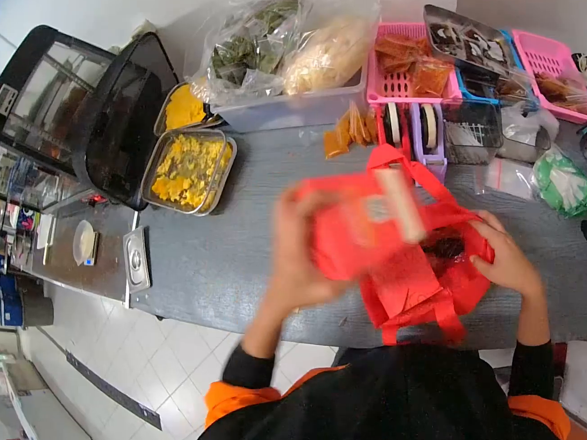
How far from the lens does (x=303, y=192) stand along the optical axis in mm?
239

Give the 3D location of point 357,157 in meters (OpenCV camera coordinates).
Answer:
(0.130, -0.131, 0.558)

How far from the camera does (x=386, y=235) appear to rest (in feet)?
0.783

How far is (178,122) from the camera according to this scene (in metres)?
0.740

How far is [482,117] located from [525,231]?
0.269 m

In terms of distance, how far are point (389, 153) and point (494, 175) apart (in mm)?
229

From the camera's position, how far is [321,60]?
433 millimetres

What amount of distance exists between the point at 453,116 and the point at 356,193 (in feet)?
1.424

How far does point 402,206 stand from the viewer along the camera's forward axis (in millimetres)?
251

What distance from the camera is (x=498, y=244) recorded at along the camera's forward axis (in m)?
0.275

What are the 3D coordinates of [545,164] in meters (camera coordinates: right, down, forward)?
(0.510, -0.132, 0.388)

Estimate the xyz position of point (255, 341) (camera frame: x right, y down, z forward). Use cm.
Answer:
(-4.8, 13.6, 29.2)

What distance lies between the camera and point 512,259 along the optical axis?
256 mm

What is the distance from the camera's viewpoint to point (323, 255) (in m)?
0.233

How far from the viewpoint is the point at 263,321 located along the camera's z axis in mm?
281

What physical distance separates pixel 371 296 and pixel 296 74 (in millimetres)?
417

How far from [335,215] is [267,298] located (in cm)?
11.1
